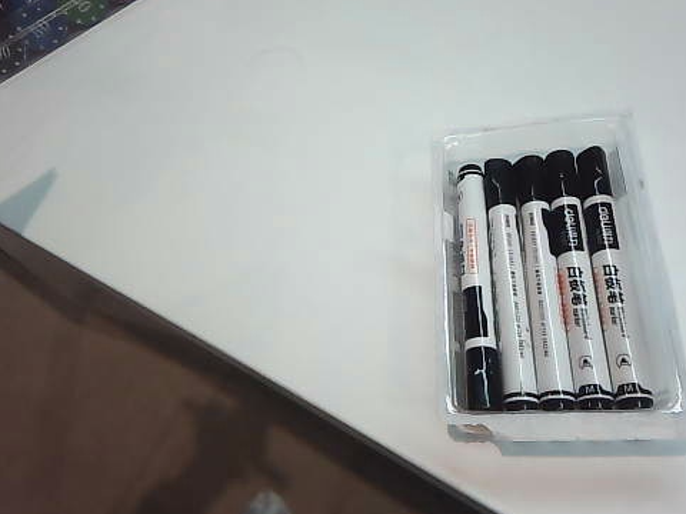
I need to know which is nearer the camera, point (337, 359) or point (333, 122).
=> point (337, 359)
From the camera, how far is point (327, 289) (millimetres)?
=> 363
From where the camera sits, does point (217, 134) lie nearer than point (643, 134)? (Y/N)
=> N
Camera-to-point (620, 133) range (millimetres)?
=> 373
